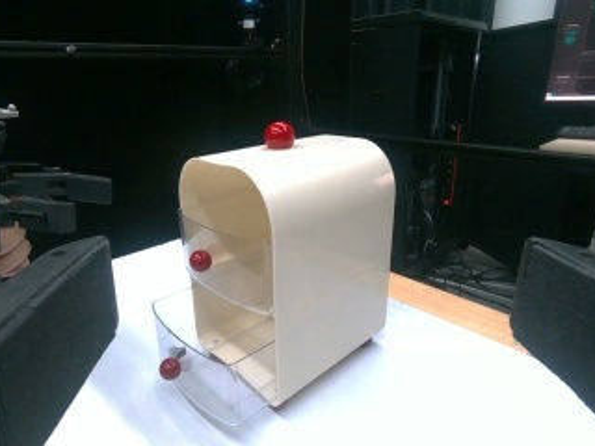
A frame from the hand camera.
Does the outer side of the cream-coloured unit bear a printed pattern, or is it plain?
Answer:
The outer side is plain and smooth, with no printed pattern.
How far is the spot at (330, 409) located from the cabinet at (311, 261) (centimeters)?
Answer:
13.8 cm
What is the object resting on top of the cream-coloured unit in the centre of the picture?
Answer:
It is a shiny red ball-shaped object resembling a knob.
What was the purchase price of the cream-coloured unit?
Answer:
The purchase price cannot be determined from the photo.
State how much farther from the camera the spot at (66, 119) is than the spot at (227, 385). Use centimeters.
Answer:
86.2 cm
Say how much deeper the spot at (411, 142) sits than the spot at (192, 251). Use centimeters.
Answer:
89.6 cm
